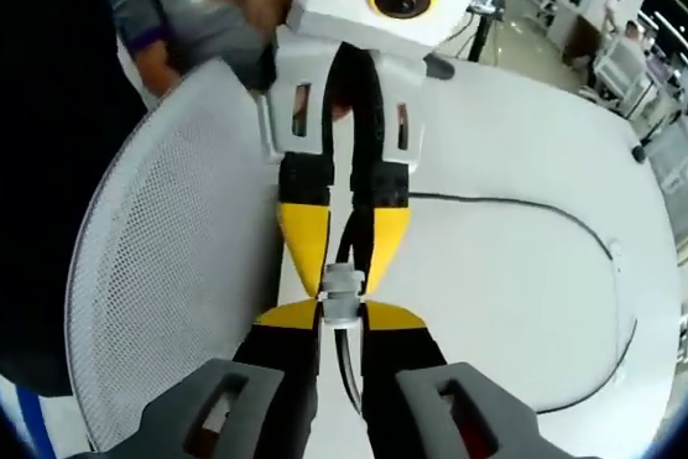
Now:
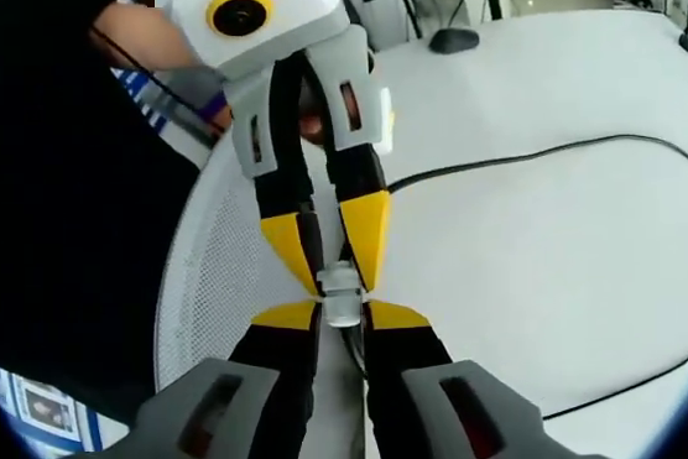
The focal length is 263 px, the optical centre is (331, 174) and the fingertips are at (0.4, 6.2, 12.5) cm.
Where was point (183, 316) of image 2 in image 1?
[101, 280]
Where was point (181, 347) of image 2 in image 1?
[96, 316]
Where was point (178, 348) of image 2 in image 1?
[93, 317]
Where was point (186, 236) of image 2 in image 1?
[118, 185]
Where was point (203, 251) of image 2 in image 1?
[130, 207]
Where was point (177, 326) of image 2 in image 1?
[93, 291]
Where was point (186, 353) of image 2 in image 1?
[101, 324]
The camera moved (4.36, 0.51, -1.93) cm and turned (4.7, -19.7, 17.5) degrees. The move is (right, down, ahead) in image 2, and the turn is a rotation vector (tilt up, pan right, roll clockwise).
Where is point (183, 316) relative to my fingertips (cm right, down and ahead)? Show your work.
Match in image 1: (101, 280)
Lens distortion: too large to triangulate
Depth by eye ≈ 18.2 cm
Right of the camera ≈ -13.2 cm
Down from the camera ≈ 12.7 cm
From the fingertips = (right, down, depth) − fingertips = (-13.2, 12.7, 18.2) − (0.4, 6.2, 12.5) = (-13.6, 6.5, 5.7) cm
Between the fingers? no
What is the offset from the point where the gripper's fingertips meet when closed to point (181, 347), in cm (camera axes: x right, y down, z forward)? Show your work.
Match in image 1: (96, 316)
Lens distortion: too large to triangulate
Depth by eye ≈ 16.1 cm
Right of the camera ≈ -12.9 cm
Down from the camera ≈ 14.8 cm
From the fingertips = (right, down, depth) − fingertips = (-12.9, 14.8, 16.1) − (0.4, 6.2, 12.5) = (-13.3, 8.6, 3.6) cm
Between the fingers? no
